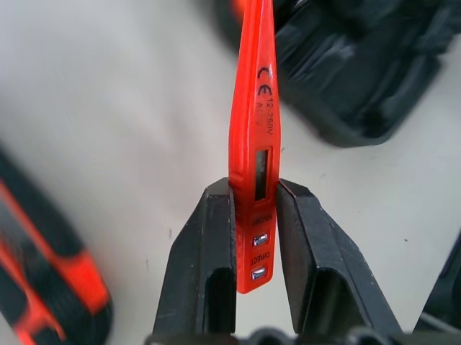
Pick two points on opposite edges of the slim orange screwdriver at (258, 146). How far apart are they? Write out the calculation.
Actual span ≈ 1.7 cm
Opposite edges: (228, 146), (280, 146)
Span in the image = 280 - 228 = 52 px
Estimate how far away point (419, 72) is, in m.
0.191
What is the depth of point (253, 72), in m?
0.084
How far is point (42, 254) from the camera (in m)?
0.118
